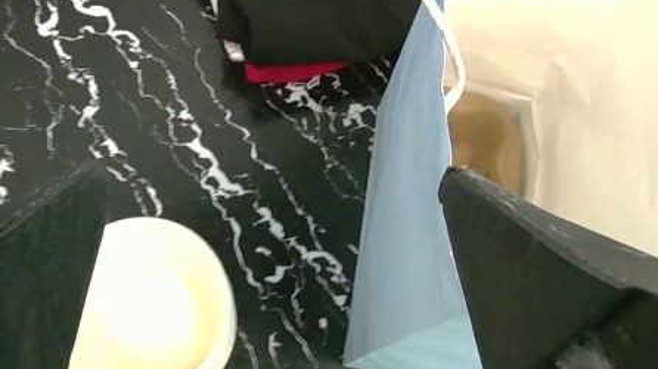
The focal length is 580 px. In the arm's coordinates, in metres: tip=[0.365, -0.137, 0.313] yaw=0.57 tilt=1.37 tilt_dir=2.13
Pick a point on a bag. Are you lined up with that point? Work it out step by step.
Bag: pixel (608, 28)
Going straight down, the gripper lands at: (271, 334)
Gap right in the picture ~ 0.194 m
Gap up in the picture ~ 0.147 m
Picture right, in the arm's axes = (cos(yaw), sin(yaw)) = (cos(0.57), sin(0.57)) = (0.842, 0.540)
Picture up, in the arm's axes = (-sin(yaw), cos(yaw)) = (-0.540, 0.842)
Move = gap right * picture right + gap up * picture up = 0.194 * (0.842, 0.540) + 0.147 * (-0.540, 0.842) = (0.084, 0.229) m
Target = tip + move = (0.365, -0.137) + (0.084, 0.229) = (0.449, 0.092) m
Distance to move = sqrt(0.084**2 + 0.229**2) = 0.244 m
Lined up (within 0.02 m)? 0.244 >= 0.02, so no
